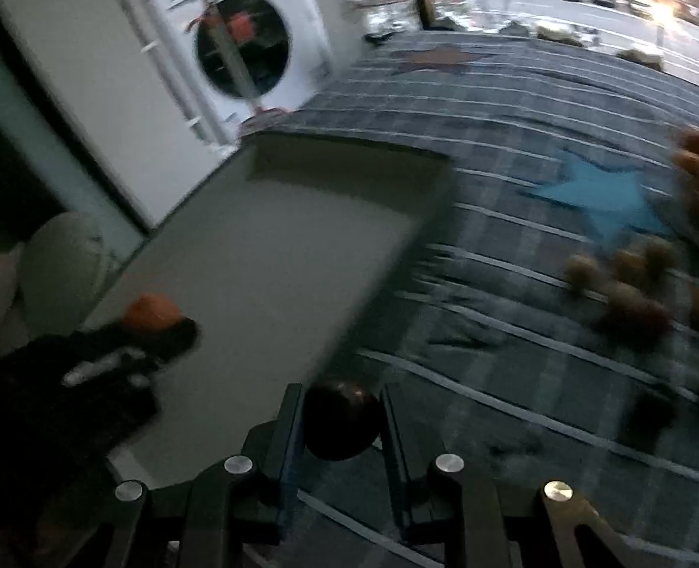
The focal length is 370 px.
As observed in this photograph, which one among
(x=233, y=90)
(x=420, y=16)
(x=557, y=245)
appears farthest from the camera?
(x=420, y=16)

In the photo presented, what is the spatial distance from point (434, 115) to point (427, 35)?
1.032 ft

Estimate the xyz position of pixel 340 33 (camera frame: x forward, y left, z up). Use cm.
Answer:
(149.7, 3.4, 124.0)

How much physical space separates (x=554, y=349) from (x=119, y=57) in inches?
40.18

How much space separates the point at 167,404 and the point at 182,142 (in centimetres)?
92.0

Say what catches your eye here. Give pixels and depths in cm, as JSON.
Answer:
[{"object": "blue star", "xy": [593, 195], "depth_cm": 22.8}, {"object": "dark plum", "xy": [342, 419], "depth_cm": 10.7}, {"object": "tangerine", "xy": [151, 312], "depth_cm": 18.2}]

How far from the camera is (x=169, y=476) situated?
18.1cm

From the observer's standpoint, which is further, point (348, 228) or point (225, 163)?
point (225, 163)

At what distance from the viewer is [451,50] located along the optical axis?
0.451 m

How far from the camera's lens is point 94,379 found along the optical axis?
12.8 cm

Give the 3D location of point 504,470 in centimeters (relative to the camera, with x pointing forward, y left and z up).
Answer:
(14.6, -7.4, -8.7)

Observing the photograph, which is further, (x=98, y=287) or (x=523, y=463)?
(x=98, y=287)

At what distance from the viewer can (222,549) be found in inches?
1.93

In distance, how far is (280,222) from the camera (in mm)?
289

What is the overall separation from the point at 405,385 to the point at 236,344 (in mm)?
112

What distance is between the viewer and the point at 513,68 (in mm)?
379

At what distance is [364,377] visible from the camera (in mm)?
194

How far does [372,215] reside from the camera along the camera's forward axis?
26.8 cm
